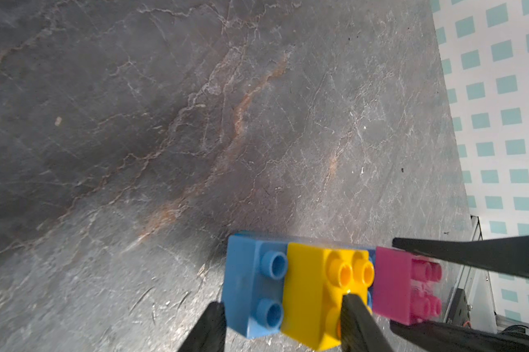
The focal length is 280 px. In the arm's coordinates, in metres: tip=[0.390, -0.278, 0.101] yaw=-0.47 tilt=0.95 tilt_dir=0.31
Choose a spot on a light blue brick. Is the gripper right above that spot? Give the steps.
Light blue brick: pixel (252, 296)
Spot straight below the gripper: (272, 315)
Error right in the image ≈ -0.005 m
Error up in the image ≈ 0.006 m
Image right, in the arm's axes = (cos(yaw), sin(yaw)) = (cos(-0.47), sin(-0.47)) = (0.892, -0.453)
Image up, in the arm's axes = (-sin(yaw), cos(yaw)) = (0.453, 0.892)
Move = error right × image right + error up × image up = -0.005 × (0.892, -0.453) + 0.006 × (0.453, 0.892) = (-0.002, 0.008) m
New position = tip + move = (0.390, -0.278) + (-0.002, 0.008) = (0.388, -0.270) m
Length of the move = √((-0.002)² + 0.008²) = 0.008 m
Lined up (within 0.02 m)? 0.008 < 0.02, so yes
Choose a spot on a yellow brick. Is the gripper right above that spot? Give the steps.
Yellow brick: pixel (326, 274)
Spot straight below the gripper: (272, 315)
Error right in the image ≈ 0.012 m
Error up in the image ≈ 0.013 m
Image right, in the arm's axes = (cos(yaw), sin(yaw)) = (cos(-0.47), sin(-0.47)) = (0.892, -0.453)
Image up, in the arm's axes = (-sin(yaw), cos(yaw)) = (0.453, 0.892)
Move = error right × image right + error up × image up = 0.012 × (0.892, -0.453) + 0.013 × (0.453, 0.892) = (0.017, 0.006) m
New position = tip + move = (0.390, -0.278) + (0.017, 0.006) = (0.407, -0.272) m
Length of the move = √(0.017² + 0.006²) = 0.018 m
Lined up (within 0.02 m)? 0.018 < 0.02, so yes
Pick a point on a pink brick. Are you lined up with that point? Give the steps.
Pink brick: pixel (405, 274)
Spot straight below the gripper: (272, 315)
Error right in the image ≈ 0.074 m
Error up in the image ≈ 0.004 m
Image right, in the arm's axes = (cos(yaw), sin(yaw)) = (cos(-0.47), sin(-0.47)) = (0.892, -0.453)
Image up, in the arm's axes = (-sin(yaw), cos(yaw)) = (0.453, 0.892)
Move = error right × image right + error up × image up = 0.074 × (0.892, -0.453) + 0.004 × (0.453, 0.892) = (0.068, -0.030) m
New position = tip + move = (0.390, -0.278) + (0.068, -0.030) = (0.458, -0.308) m
Length of the move = √(0.068² + (-0.030)²) = 0.074 m
Lined up (within 0.02 m)? 0.074 ≥ 0.02, so no
